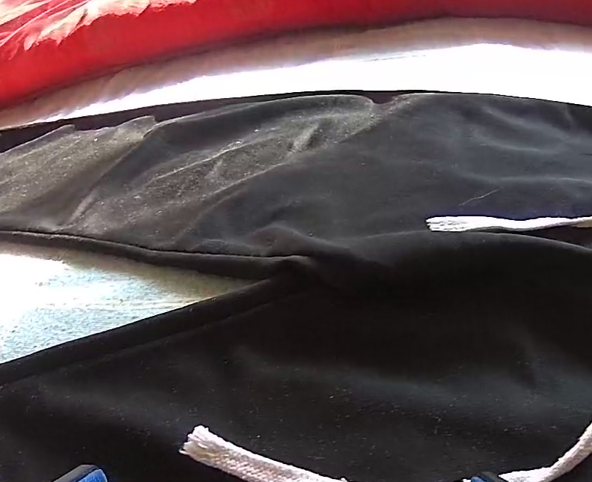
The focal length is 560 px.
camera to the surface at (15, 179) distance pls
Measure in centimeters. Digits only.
49.1

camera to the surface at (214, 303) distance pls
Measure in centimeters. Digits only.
25.9

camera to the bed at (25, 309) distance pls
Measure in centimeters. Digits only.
30.8

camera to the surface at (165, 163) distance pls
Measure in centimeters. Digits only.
42.8

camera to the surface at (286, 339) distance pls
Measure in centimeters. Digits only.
24.2

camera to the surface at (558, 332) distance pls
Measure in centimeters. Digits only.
21.6

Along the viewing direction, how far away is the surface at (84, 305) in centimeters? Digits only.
29.8

